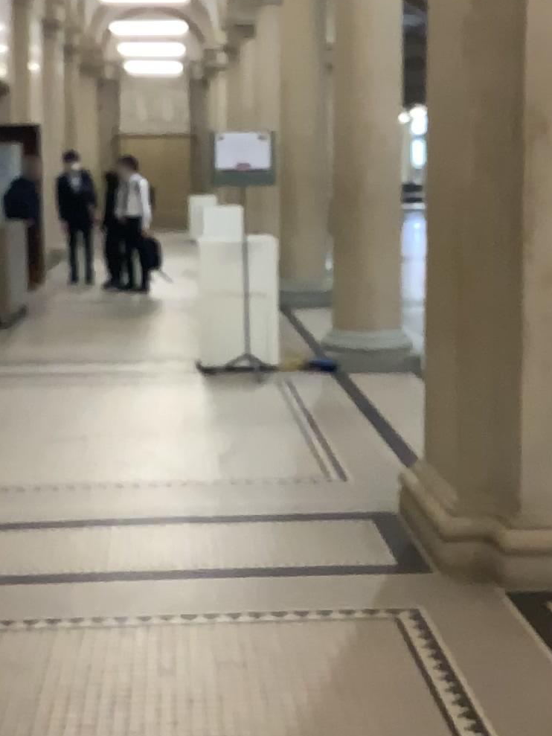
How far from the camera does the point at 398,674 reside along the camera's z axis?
3.74 meters

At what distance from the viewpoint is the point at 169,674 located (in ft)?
12.1

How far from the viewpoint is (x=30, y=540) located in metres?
4.88

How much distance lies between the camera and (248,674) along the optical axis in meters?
3.72

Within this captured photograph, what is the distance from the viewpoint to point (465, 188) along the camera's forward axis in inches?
181

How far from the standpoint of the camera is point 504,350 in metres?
4.61

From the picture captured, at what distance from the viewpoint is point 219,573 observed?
457cm

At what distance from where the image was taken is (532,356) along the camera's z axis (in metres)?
4.49

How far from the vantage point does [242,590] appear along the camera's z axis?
4412 millimetres
